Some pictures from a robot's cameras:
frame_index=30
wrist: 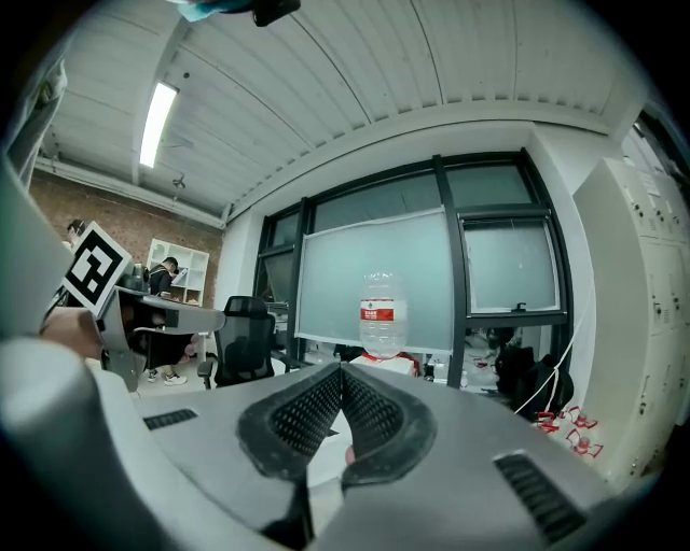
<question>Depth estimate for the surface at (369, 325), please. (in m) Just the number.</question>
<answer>0.7</answer>
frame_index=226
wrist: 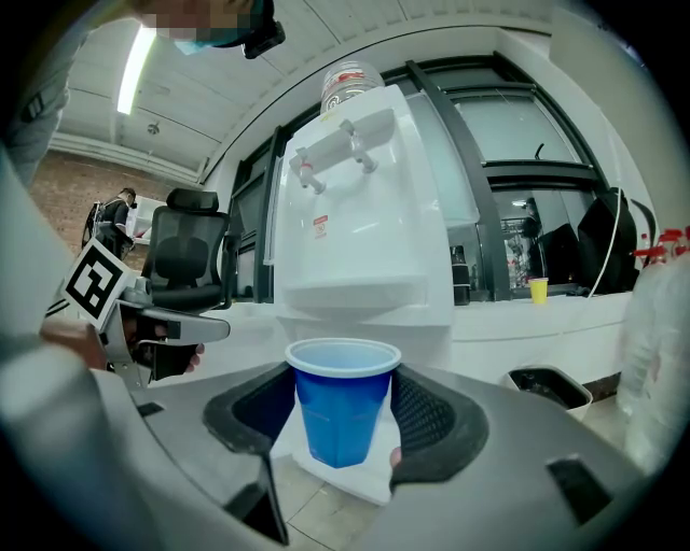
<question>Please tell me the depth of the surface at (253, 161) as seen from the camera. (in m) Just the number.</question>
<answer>1.9</answer>
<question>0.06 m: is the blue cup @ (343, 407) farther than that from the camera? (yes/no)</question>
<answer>yes</answer>
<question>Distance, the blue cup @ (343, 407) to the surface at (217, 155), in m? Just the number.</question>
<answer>3.3</answer>
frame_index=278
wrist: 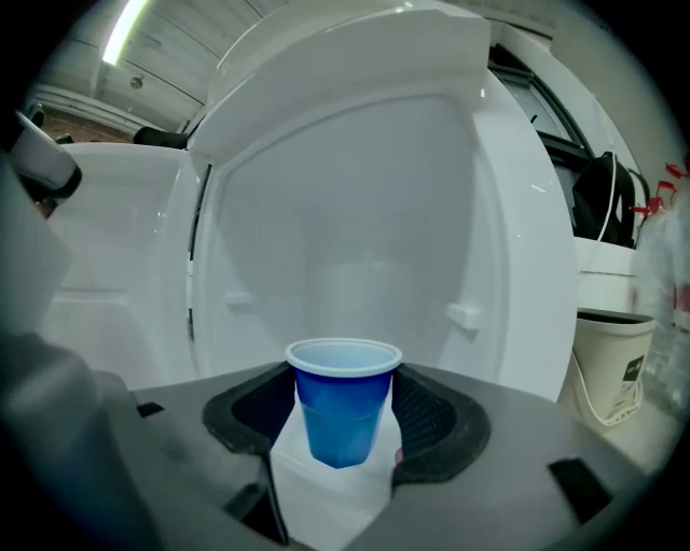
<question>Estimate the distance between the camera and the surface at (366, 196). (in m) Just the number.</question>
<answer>0.2</answer>
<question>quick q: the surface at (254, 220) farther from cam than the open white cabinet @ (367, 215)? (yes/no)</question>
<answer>no</answer>
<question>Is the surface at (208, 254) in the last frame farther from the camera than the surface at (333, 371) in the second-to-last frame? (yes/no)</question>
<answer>yes</answer>
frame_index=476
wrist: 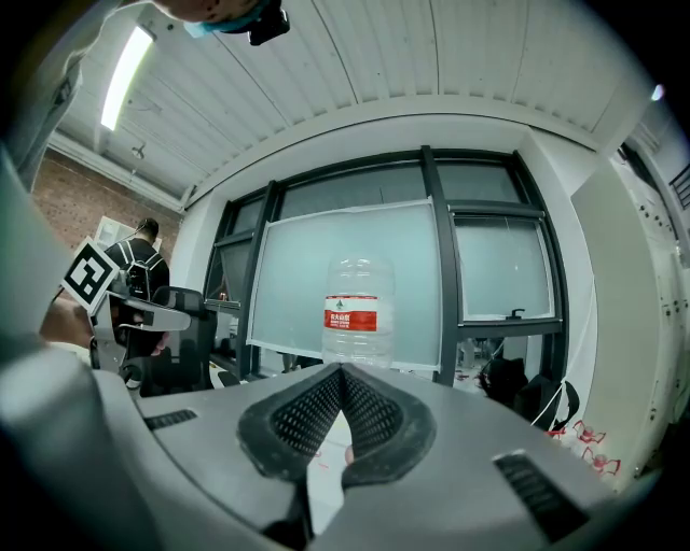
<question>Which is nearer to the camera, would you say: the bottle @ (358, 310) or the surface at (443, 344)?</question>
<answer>bottle @ (358, 310)</answer>
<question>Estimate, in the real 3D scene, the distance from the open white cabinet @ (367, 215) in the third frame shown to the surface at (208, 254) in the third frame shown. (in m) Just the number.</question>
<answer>0.2</answer>
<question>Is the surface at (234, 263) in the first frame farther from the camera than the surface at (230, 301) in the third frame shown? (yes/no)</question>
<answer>yes</answer>
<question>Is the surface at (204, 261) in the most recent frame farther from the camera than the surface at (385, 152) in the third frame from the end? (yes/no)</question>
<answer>yes</answer>
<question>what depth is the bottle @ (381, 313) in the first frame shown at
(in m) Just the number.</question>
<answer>0.7</answer>
